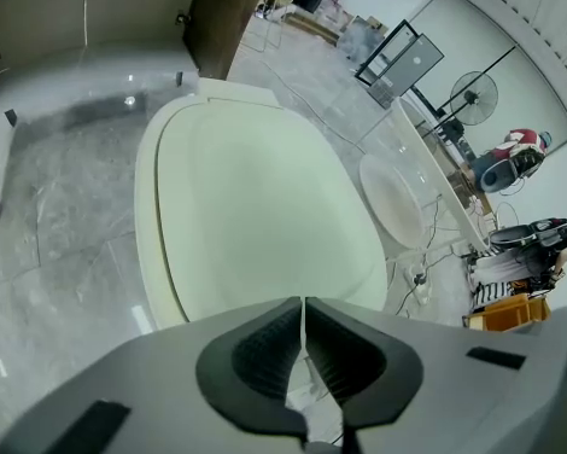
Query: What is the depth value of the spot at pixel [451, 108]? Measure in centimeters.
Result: 169.1 centimeters
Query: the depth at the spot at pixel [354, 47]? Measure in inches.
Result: 94.0 inches
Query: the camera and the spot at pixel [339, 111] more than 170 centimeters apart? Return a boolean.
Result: False
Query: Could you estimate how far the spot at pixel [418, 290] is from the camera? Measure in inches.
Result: 34.6 inches
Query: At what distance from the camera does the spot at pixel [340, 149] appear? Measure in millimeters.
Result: 981 millimeters
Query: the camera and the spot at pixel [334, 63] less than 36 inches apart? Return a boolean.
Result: False
